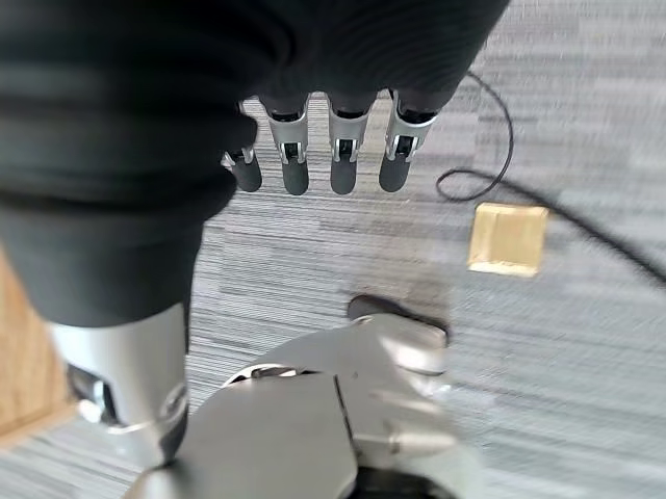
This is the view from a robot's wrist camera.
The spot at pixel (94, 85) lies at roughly 4.1 centimeters from the camera.
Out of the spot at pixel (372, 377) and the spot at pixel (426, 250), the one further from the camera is the spot at pixel (426, 250).
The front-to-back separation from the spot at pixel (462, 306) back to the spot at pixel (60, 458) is 20.7 centimeters.
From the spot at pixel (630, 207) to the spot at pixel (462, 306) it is 29.4 centimeters.
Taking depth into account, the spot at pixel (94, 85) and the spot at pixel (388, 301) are 58.1 centimeters apart.
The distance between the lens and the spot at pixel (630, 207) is 51.3 centimeters.
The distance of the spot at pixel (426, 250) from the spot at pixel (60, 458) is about 95.9 centimeters.
